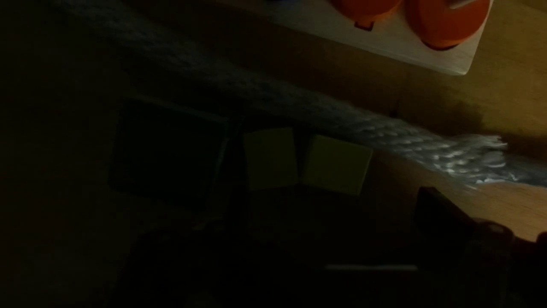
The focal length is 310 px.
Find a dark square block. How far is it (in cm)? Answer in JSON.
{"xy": [169, 152], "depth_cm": 12.2}
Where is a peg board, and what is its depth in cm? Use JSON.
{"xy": [452, 64], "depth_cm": 16.3}
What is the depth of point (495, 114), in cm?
18.2
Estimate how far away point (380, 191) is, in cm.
18.6
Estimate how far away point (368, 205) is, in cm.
18.8
